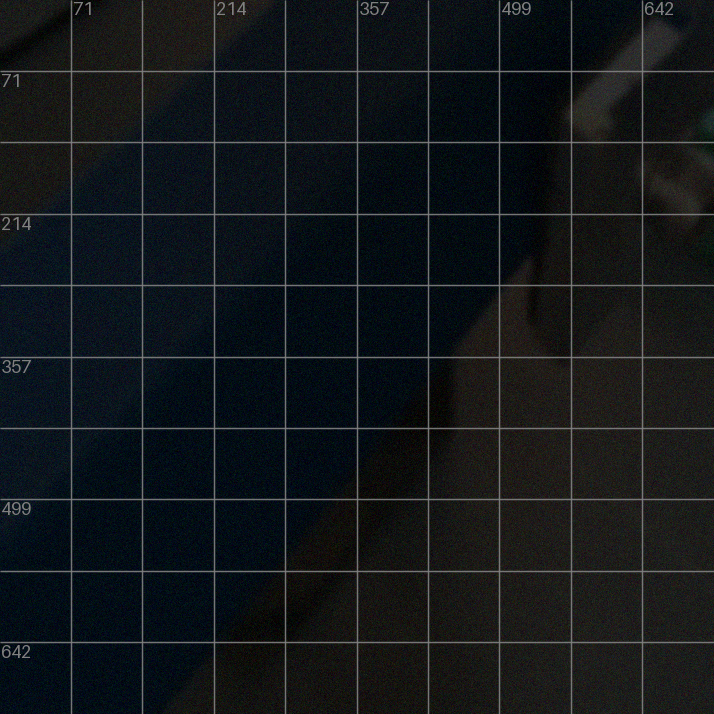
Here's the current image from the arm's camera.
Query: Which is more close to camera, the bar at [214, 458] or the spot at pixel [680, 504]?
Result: bar at [214, 458]
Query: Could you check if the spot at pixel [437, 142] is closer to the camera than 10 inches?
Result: yes
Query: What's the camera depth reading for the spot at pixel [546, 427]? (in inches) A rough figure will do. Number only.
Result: 12
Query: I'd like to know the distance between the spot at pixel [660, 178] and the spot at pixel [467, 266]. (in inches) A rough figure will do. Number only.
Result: 1
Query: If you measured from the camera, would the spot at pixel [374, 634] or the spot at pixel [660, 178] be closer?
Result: spot at pixel [660, 178]
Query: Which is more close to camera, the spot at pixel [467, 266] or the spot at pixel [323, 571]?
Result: spot at pixel [467, 266]
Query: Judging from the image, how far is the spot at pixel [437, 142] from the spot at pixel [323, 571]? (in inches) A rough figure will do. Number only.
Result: 8
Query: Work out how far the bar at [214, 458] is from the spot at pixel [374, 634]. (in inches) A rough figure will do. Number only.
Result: 8
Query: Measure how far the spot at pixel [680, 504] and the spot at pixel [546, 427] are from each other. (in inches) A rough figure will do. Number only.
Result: 2
